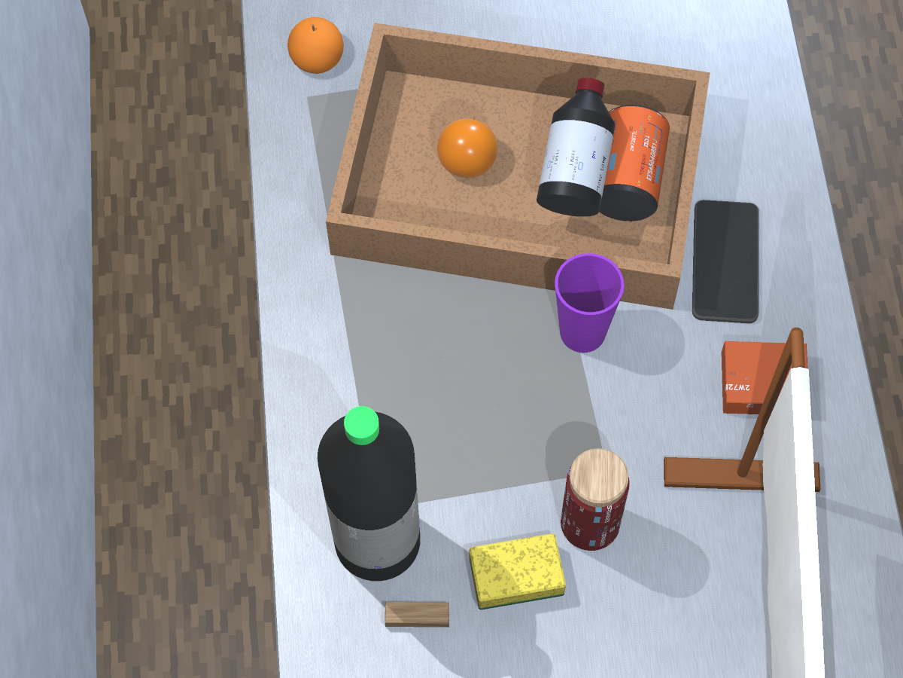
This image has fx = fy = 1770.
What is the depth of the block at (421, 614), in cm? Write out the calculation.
Actual size ≈ 6.3 cm
Edges: (385, 614), (448, 614)
Apparent size = 448 − 385 = 63 px
Depth = focal length × actual size ÷ apparent size = 1770 × 6.3 ÷ 63 = 177.0 cm
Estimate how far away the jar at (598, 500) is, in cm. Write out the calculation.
Actual size ≈ 5.8 cm
Edges: (564, 492), (624, 506)
Apparent size = √((624 − 564)² + (506 − 492)²) = 62 px
Depth = focal length × actual size ÷ apparent size = 1770 × 5.8 ÷ 62 = 165.6 cm
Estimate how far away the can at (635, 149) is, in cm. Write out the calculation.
Actual size ≈ 12.7 cm
Edges: (629, 221), (640, 106)
Apparent size = √((640 − 629)² + (221 − 106)²) = 116 px
Depth = focal length × actual size ÷ apparent size = 1770 × 12.7 ÷ 116 = 193.8 cm
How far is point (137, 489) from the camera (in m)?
2.561
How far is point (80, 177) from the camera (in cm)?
268.0
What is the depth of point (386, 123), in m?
2.026
